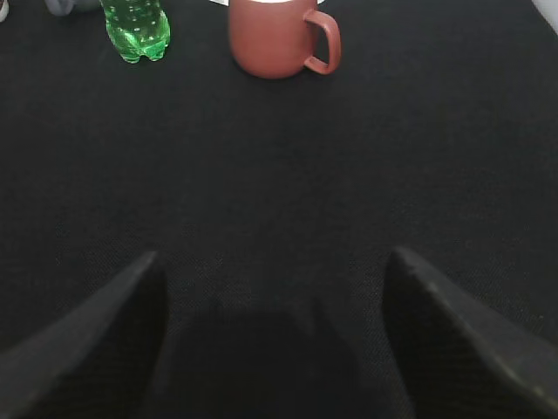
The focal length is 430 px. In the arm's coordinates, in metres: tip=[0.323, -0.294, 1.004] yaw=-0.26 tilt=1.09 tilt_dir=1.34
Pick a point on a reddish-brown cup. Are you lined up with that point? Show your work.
Reddish-brown cup: at (272, 32)
Where the gripper would land if lowered vertically: (289, 380)
Offset right in the picture ≈ -0.002 m
Offset up in the picture ≈ 0.214 m
Picture right, in the arm's axes = (cos(yaw), sin(yaw)) = (cos(-0.26), sin(-0.26)) = (0.966, -0.257)
Picture up, in the arm's axes = (-sin(yaw), cos(yaw)) = (0.257, 0.966)
Move = offset right · picture right + offset up · picture up = -0.002 · (0.966, -0.257) + 0.214 · (0.257, 0.966) = (0.053, 0.207) m
New position = tip + move = (0.323, -0.294) + (0.053, 0.207) = (0.376, -0.087) m
Distance to move = √(0.053² + 0.207²) = 0.214 m
Lined up (within 0.02 m)? 0.214 ≥ 0.02, so no
